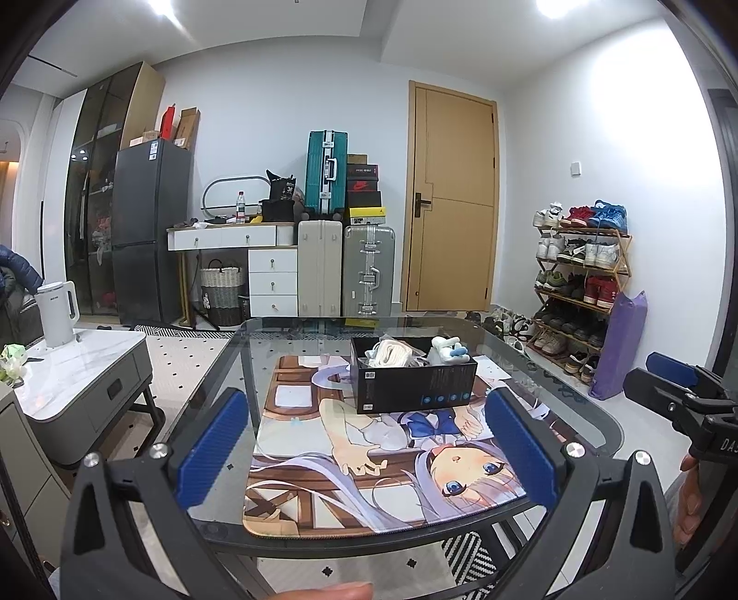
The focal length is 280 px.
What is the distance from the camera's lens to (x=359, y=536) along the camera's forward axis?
0.186 m

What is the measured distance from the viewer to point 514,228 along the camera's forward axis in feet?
7.401

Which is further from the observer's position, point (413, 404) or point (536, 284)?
point (536, 284)

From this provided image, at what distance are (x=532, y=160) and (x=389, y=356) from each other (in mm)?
2403

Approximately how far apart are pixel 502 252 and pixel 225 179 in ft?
8.435

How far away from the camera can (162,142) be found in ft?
4.529

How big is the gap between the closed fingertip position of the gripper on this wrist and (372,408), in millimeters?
268

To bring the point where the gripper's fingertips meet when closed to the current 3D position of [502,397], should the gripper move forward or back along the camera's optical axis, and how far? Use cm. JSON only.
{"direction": "back", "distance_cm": 3.6}

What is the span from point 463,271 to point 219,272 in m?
2.056

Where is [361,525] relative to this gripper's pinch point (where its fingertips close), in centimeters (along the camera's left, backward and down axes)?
(0.5, -6.7, 16.0)

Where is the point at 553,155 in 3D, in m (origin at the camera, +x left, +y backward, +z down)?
(-1.447, -1.610, -1.173)

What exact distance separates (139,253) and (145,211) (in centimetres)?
31.9

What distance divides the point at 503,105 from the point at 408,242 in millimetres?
1819

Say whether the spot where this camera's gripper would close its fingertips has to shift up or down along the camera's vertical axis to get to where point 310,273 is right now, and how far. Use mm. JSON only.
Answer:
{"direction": "up", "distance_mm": 260}

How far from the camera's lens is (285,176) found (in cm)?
206.2

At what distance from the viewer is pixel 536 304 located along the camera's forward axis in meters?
1.992

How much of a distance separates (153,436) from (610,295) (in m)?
2.154

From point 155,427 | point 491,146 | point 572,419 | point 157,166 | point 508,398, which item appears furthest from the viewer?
point 491,146

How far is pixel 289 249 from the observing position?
180.5 cm

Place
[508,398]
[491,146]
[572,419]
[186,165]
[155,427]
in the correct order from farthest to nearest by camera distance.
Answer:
[491,146] > [186,165] > [155,427] > [572,419] > [508,398]

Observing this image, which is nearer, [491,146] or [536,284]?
[536,284]

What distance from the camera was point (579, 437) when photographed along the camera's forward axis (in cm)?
29.8

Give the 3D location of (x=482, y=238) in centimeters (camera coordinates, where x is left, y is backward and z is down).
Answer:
(-107.8, -243.7, -63.7)

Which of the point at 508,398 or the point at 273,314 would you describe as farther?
the point at 273,314

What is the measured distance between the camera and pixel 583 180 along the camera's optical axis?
137.1cm

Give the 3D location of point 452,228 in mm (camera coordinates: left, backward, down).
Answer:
(-766, -2378, -699)

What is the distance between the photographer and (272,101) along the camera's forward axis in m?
1.860
